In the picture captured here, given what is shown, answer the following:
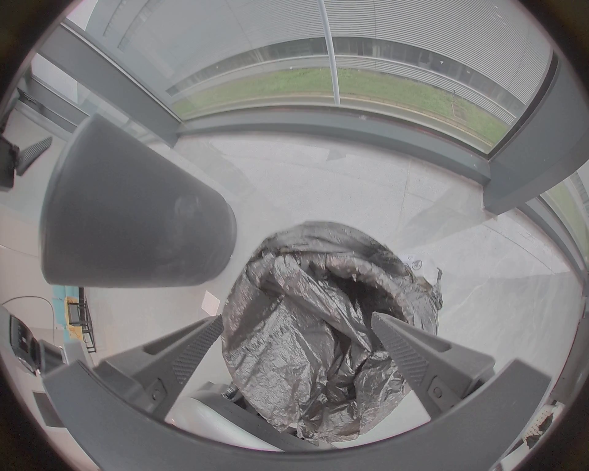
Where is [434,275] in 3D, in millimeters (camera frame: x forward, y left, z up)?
(250, -282, -80)

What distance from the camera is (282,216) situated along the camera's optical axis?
1.465 feet

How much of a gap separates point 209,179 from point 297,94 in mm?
456

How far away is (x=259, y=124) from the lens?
519mm

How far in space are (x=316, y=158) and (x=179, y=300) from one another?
2.294 feet

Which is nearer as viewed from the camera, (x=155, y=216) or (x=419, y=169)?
(x=155, y=216)

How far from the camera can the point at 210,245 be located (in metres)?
0.362

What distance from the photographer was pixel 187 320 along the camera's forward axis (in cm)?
47.8

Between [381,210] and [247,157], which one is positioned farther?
[247,157]

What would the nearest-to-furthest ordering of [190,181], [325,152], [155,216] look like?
[155,216]
[190,181]
[325,152]

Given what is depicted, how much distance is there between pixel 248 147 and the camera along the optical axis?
1.802 feet

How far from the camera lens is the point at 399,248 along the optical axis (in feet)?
1.121

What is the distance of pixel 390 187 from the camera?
369 mm

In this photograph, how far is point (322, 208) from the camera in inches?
16.30

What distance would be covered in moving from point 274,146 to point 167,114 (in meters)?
0.742

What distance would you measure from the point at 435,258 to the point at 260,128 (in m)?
0.709

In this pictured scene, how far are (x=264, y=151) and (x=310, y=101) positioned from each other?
0.234 meters

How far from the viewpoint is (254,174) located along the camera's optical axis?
0.511 metres

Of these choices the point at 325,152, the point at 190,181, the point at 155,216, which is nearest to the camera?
the point at 155,216

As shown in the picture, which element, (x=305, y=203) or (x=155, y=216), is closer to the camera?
(x=155, y=216)

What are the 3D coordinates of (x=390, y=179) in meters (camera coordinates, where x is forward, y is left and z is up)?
(0.373, -0.257, 0.152)

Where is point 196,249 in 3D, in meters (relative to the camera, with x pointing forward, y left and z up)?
(0.322, 0.220, -0.030)

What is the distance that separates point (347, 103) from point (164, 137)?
97.2 cm
